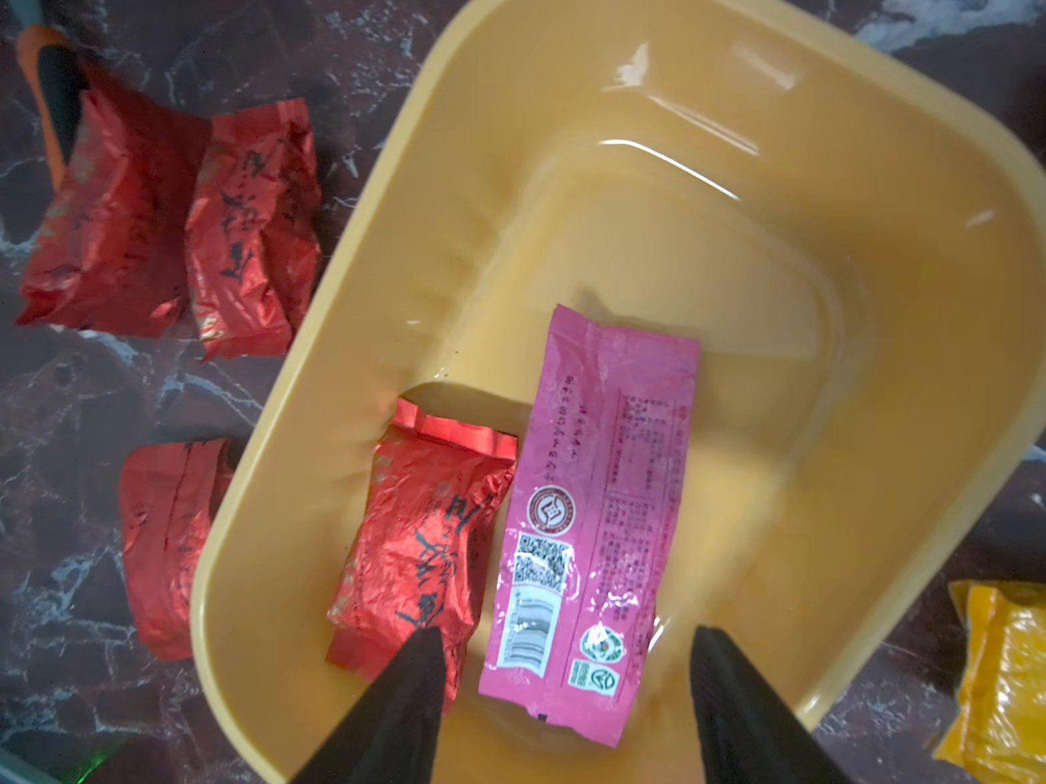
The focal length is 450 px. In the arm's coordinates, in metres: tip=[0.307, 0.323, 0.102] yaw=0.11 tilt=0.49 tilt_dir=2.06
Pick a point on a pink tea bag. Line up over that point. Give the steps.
Pink tea bag: at (592, 515)
Spot straight below the gripper: (595, 565)
Error right in the image ≈ -0.001 m
Error up in the image ≈ 0.014 m
Image right, in the arm's axes = (cos(yaw), sin(yaw)) = (cos(0.11), sin(0.11)) = (0.994, 0.110)
Image up, in the arm's axes = (-sin(yaw), cos(yaw)) = (-0.110, 0.994)
Move = error right × image right + error up × image up = -0.001 × (0.994, 0.110) + 0.014 × (-0.110, 0.994) = (-0.003, 0.014) m
New position = tip + move = (0.307, 0.323) + (-0.003, 0.014) = (0.304, 0.337) m
Distance to move = √((-0.003)² + 0.014²) = 0.014 m
Lined up before the move (within 0.02 m)? 0.014 < 0.02, so yes
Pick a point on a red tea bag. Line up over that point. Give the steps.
Red tea bag: at (258, 196)
Spot straight below the gripper: (595, 565)
Error right in the image ≈ -0.127 m
Error up in the image ≈ 0.117 m
Image right, in the arm's axes = (cos(yaw), sin(yaw)) = (cos(0.11), sin(0.11)) = (0.994, 0.110)
Image up, in the arm's axes = (-sin(yaw), cos(yaw)) = (-0.110, 0.994)
Move = error right × image right + error up × image up = -0.127 × (0.994, 0.110) + 0.117 × (-0.110, 0.994) = (-0.139, 0.102) m
New position = tip + move = (0.307, 0.323) + (-0.139, 0.102) = (0.168, 0.425) m
Distance to move = √((-0.139)² + 0.102²) = 0.172 m
Lined up before the move (within 0.02 m)? 0.172 ≥ 0.02, so no
